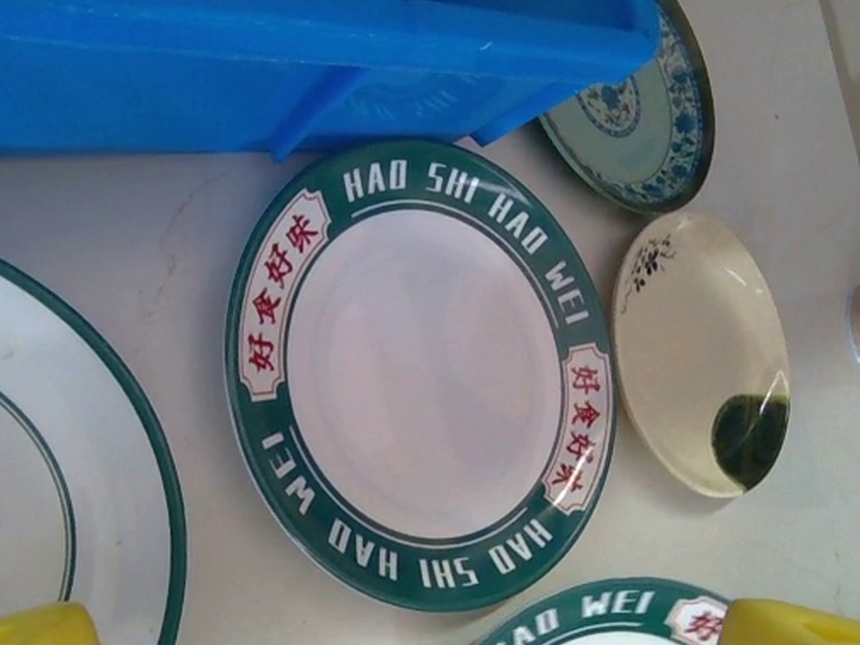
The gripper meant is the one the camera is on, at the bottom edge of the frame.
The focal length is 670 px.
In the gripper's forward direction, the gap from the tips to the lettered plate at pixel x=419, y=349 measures 17.6 centimeters.
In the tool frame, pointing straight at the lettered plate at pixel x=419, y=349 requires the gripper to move down.
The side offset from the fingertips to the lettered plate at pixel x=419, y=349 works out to 0.7 centimeters right.
